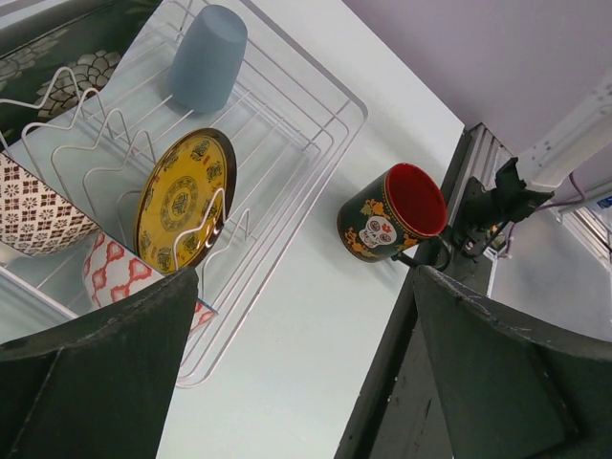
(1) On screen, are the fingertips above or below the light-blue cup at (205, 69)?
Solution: In the picture, the fingertips are below the light-blue cup at (205, 69).
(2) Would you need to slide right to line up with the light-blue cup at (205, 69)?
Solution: No
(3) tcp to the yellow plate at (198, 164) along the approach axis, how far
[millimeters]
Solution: I'd say 201mm.
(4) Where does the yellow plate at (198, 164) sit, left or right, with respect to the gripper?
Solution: Hmm, left.
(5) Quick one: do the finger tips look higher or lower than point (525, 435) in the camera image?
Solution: The finger tips are higher in the camera image.
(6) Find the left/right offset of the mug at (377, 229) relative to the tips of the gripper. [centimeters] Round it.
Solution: Close to 9cm right.
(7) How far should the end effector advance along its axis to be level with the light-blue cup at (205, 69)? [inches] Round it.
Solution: 13in or so.
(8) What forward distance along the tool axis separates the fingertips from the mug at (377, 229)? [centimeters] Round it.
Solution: 23cm.
